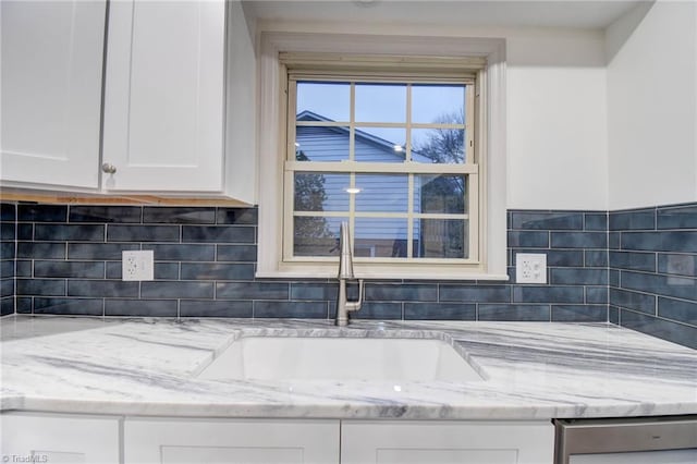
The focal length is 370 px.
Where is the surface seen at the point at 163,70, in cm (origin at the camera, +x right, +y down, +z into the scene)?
(-56, -49, 113)

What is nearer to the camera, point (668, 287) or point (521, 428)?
point (521, 428)

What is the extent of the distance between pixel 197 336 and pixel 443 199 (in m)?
1.09

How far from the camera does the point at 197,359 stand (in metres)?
1.00

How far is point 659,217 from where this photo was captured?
3.95ft

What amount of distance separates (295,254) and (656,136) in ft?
4.44

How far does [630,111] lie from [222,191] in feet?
4.80

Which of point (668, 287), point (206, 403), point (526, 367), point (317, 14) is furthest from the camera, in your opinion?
point (317, 14)

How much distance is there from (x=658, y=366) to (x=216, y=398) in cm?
111

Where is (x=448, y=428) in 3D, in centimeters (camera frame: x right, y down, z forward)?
(21, 41, 78)

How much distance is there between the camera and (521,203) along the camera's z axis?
4.81 feet

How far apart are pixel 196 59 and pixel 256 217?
583 millimetres

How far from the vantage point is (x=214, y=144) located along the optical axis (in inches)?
44.4

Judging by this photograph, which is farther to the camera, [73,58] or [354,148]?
[354,148]

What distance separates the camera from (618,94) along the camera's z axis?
141cm

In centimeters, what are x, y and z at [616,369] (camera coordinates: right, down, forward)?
(69, 35, 94)

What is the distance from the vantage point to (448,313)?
1.45 metres

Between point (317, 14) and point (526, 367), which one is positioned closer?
point (526, 367)

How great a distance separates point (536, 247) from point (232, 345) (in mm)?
1192

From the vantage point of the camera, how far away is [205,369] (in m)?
1.01

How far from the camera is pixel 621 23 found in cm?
140

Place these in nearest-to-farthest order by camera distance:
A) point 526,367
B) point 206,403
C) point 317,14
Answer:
point 206,403 < point 526,367 < point 317,14

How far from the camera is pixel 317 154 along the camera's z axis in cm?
159
